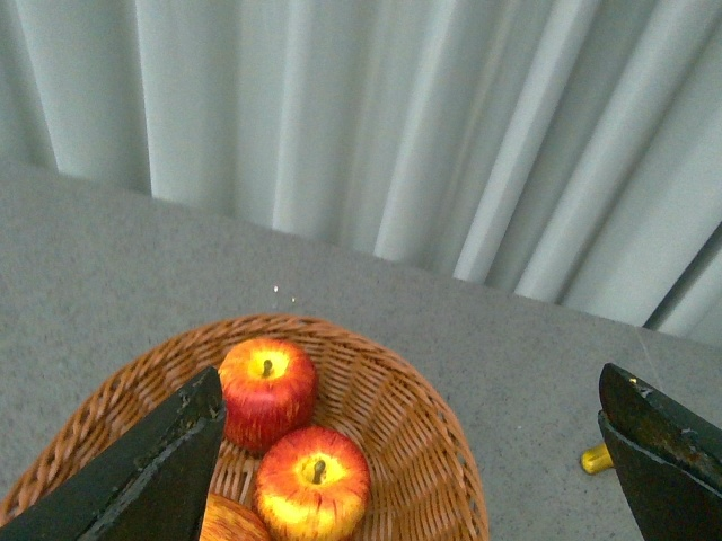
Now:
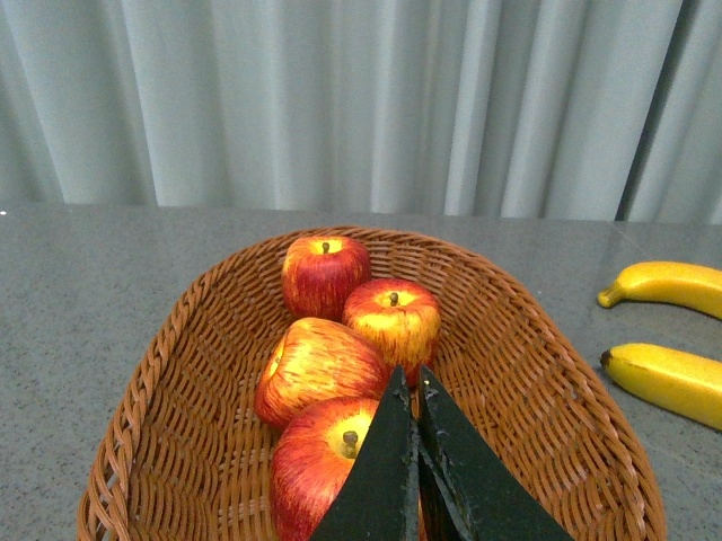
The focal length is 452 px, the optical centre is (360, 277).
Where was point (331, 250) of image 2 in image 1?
[271, 374]
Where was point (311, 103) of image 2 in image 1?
[331, 126]
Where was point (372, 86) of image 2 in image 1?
[402, 124]
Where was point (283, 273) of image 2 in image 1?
hidden
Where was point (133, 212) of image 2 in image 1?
[122, 200]
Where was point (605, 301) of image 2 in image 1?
[588, 467]
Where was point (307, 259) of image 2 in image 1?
[237, 385]
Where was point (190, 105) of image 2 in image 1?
[198, 100]
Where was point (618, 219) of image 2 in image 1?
[647, 326]
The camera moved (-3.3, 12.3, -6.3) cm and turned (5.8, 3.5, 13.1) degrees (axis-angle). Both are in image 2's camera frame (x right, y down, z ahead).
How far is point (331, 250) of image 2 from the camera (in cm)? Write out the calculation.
In image 1: (271, 374)
Lens distortion: small
With the camera's turn undone = (271, 374) rotated by (-5.8, -3.5, -13.1) degrees = (270, 446)
Disparity in y = 446 − 250 = 196 px
Pixels from centre = 446 − 277 = 169 px
Depth = (focal length × move down − pixels from centre × move ahead) / disparity = (452 × 12.3 − 169 × (-6.3)) / 196 = (5559.6 − (-1064.7)) / 196 = 6624.3 / 196 = 33.8 cm
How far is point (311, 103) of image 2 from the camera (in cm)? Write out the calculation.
In image 1: (331, 126)
Lens distortion: small
With the camera's turn undone = (331, 126) rotated by (-5.8, -3.5, -13.1) degrees = (277, 187)
Disparity in y = 187 − 103 = 84 px
Pixels from centre = 187 − 277 = -90 px
Depth = (focal length × move down − pixels from centre × move ahead) / disparity = (452 × 12.3 − (-90) × (-6.3)) / 84 = (5559.6 − 567) / 84 = 4992.6 / 84 = 59.4 cm
